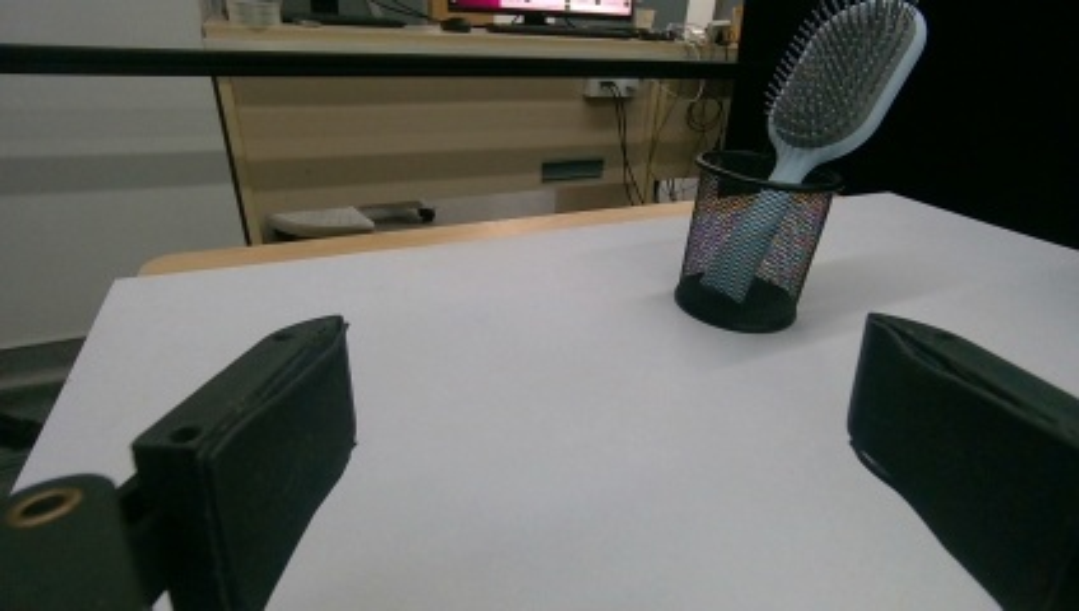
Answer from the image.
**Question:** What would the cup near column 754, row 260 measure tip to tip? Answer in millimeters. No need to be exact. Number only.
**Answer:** 121

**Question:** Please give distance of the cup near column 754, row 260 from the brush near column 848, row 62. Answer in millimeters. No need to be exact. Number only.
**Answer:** 136

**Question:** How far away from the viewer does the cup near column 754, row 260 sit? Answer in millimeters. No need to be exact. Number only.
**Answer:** 339

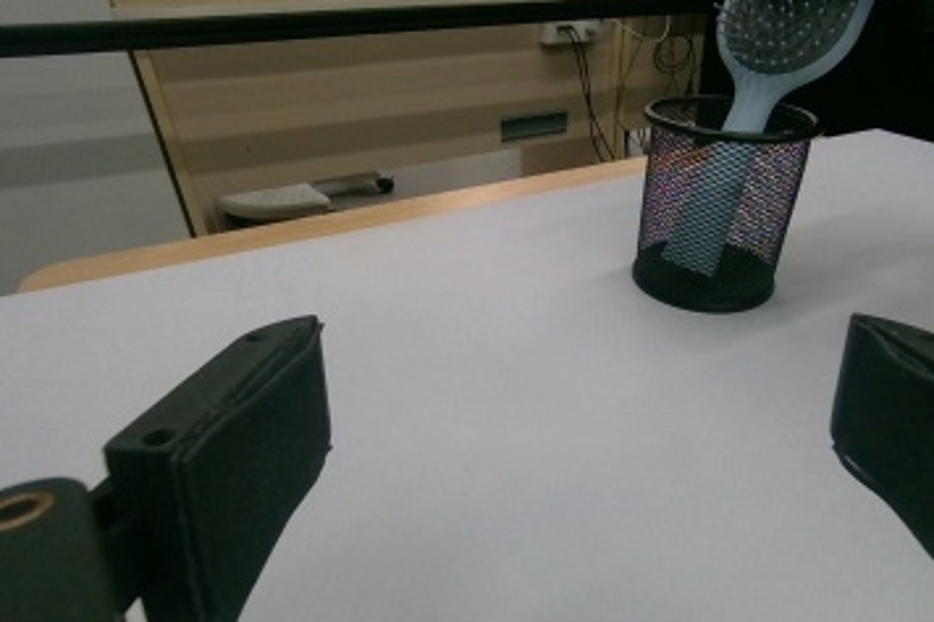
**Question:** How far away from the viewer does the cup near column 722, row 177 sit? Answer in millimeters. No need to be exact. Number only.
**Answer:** 278

